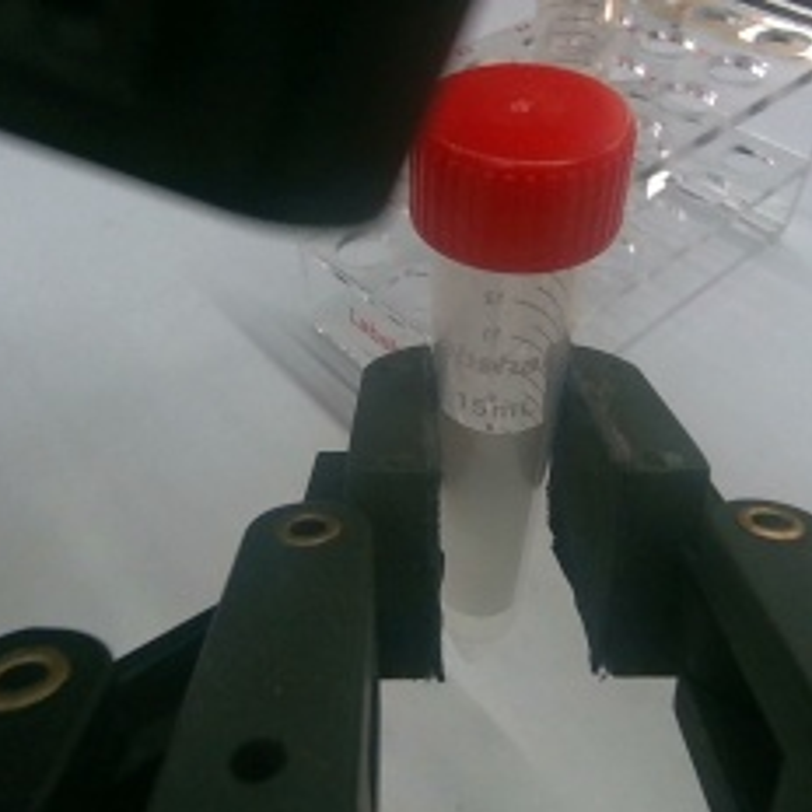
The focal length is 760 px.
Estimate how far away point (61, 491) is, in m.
0.209
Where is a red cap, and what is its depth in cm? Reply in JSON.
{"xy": [519, 159], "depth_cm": 6.2}
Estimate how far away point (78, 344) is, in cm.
24.8
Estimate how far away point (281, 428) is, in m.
0.222
